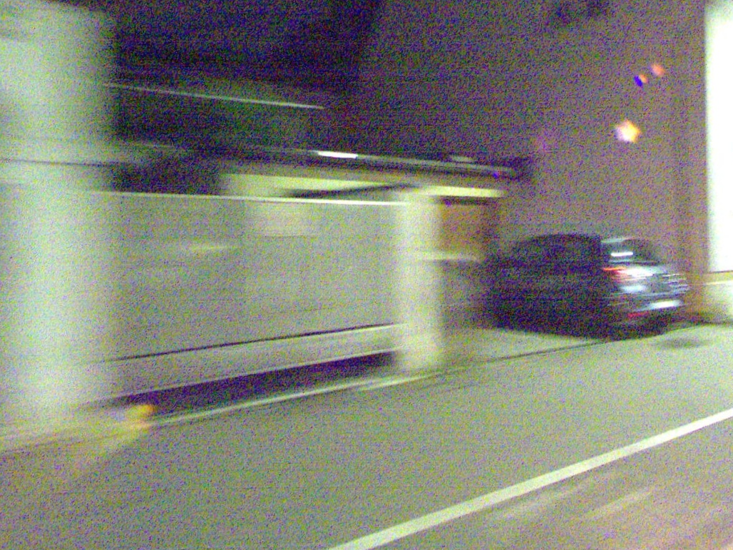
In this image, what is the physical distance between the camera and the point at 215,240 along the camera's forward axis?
5.87m

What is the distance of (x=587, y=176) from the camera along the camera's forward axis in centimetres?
1326

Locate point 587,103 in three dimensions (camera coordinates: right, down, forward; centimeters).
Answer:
(422, -314, 1315)

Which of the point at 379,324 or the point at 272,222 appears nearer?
the point at 272,222

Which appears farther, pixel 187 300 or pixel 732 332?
pixel 732 332

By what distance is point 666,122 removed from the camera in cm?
1194

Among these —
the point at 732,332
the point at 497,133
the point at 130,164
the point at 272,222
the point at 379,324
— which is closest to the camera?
the point at 272,222

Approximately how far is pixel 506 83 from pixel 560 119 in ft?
5.31

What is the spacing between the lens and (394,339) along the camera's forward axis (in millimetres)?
7332

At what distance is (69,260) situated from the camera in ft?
16.6

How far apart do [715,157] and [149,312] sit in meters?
9.66

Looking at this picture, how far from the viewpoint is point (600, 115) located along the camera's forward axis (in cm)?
1295

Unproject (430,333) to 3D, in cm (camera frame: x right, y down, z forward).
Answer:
(69, 60, 760)

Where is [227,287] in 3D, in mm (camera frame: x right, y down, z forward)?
(-1152, 91, 5939)

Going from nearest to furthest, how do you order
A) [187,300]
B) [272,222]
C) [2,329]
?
[2,329]
[187,300]
[272,222]

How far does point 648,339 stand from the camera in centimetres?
961

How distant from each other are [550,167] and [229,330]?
31.4 ft

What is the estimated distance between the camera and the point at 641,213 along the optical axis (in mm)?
12426

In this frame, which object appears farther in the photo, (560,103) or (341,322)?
(560,103)

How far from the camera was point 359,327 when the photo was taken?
6.94 m

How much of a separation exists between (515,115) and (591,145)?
198cm

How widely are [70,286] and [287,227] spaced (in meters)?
1.94

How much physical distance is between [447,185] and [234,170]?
4514 millimetres
